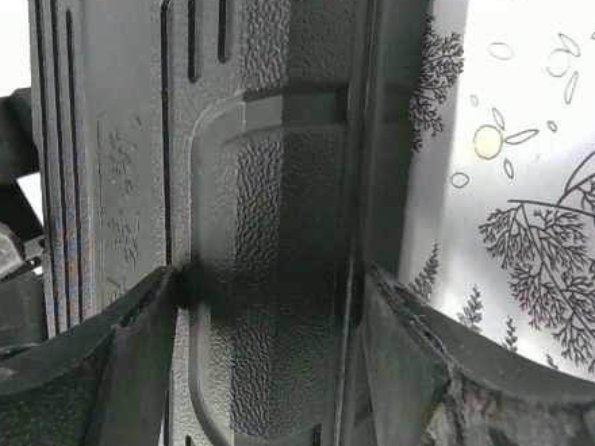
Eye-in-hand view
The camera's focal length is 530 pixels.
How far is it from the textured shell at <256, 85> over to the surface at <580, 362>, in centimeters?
Approximately 9.6cm.
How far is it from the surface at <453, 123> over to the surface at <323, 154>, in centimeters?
Approximately 4.4cm.
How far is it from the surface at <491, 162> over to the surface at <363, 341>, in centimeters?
Approximately 5.9cm.
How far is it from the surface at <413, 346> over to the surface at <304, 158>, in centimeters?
Approximately 4.9cm.
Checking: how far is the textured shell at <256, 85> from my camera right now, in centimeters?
11.7cm or so.
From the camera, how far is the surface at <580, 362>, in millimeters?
122mm or so.
